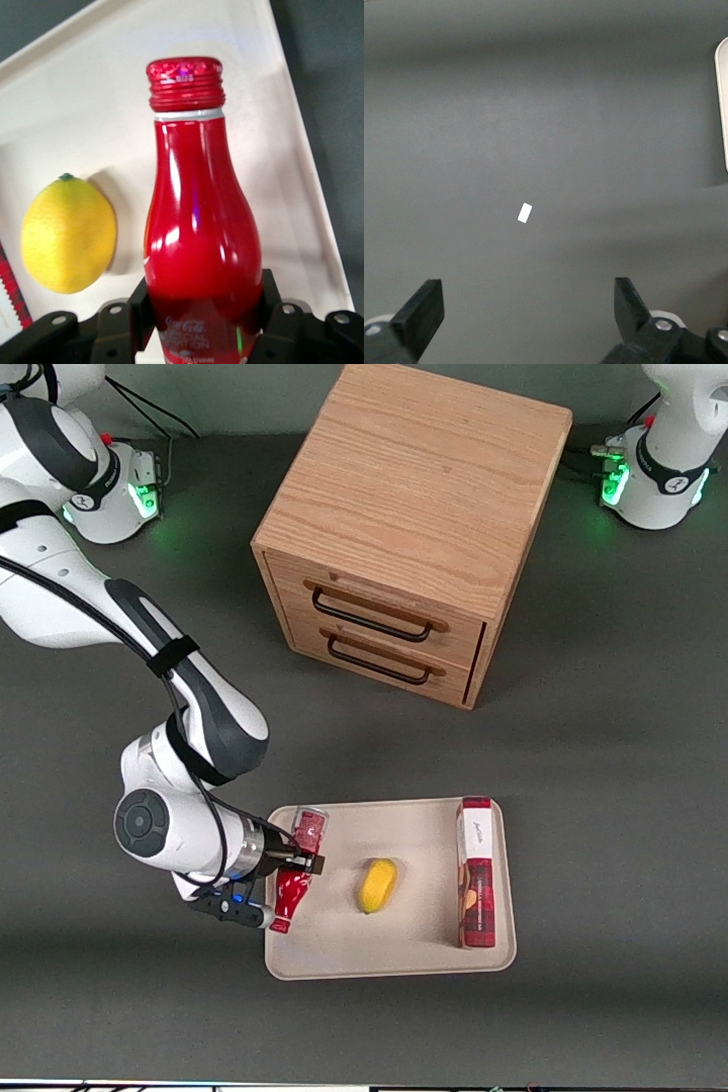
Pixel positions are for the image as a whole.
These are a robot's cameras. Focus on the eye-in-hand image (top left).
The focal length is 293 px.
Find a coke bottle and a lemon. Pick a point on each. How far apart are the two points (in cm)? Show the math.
Coke bottle: pixel (199, 228), depth ~ 10.9 cm
Lemon: pixel (68, 236), depth ~ 17.5 cm
Difference in the image plane ~ 8.6 cm
Depth difference = 17.5 - 10.9 = 6.6 cm
Total distance = sqrt(difference in the image plane**2 + depth difference**2) = sqrt(8.6**2 + 6.6**2) = 10.8 cm
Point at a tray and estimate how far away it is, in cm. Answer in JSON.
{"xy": [93, 99], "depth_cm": 19.9}
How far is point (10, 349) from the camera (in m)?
0.089
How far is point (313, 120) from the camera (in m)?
0.159
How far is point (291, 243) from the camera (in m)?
0.176
